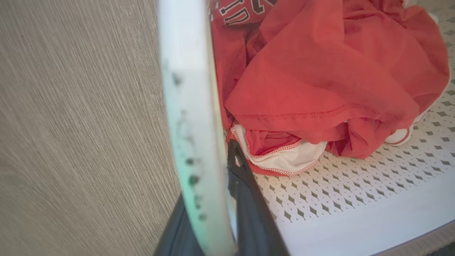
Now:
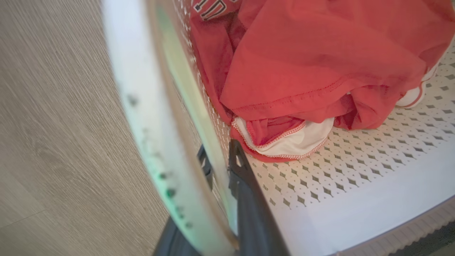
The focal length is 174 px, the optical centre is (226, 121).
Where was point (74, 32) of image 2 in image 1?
[49, 14]
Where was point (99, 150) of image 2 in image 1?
[63, 160]
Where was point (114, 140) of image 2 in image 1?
[84, 151]
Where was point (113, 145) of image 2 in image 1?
[81, 157]
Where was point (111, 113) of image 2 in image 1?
[83, 119]
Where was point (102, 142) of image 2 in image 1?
[68, 151]
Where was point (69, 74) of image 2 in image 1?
[35, 66]
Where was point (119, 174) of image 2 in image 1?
[85, 190]
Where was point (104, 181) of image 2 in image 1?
[65, 195]
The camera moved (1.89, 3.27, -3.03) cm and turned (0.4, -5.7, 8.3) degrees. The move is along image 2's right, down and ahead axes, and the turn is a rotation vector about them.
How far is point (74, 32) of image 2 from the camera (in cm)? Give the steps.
Match in image 1: (49, 14)
Lens distortion: too large to triangulate
Depth by eye ≈ 20.6 cm
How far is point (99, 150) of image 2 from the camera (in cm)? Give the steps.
Match in image 1: (63, 160)
Lens distortion: too large to triangulate
Depth by eye ≈ 24.6 cm
